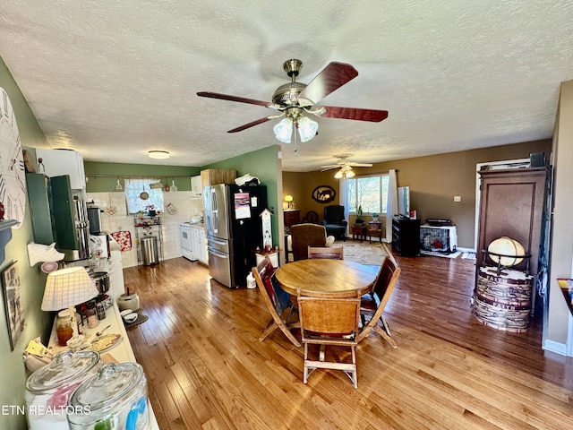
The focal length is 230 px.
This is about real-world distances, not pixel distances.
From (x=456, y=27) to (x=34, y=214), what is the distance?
9.07 ft

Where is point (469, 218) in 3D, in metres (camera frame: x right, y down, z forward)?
(4.13, 0.07, 5.22)

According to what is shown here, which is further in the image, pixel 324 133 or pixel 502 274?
pixel 324 133

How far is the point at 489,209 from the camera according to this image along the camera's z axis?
9.12ft

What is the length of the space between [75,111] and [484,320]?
15.5 ft

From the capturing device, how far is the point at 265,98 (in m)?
2.02

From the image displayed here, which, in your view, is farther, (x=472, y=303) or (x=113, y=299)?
(x=472, y=303)

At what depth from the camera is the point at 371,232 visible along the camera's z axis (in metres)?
6.79

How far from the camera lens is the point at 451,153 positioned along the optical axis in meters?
5.37

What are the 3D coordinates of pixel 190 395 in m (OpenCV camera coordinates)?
(-0.75, 1.40, 1.79)

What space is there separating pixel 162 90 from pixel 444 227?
19.2ft

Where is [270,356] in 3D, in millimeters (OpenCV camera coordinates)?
(-148, 1342, 2186)

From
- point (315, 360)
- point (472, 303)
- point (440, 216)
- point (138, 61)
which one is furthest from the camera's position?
point (440, 216)

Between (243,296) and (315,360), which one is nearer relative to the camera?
(315,360)

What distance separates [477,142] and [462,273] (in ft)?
8.05

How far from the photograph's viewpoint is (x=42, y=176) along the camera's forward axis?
154cm

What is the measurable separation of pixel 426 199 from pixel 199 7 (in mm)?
6256

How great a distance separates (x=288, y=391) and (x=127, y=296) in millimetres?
2551

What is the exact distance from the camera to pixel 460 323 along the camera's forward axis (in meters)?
2.59

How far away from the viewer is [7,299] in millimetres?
969

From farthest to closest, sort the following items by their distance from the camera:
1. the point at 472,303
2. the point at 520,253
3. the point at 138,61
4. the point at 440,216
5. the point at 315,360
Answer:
the point at 440,216 > the point at 472,303 > the point at 520,253 > the point at 315,360 > the point at 138,61

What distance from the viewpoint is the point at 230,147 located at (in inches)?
153

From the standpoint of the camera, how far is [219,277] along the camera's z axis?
411 cm
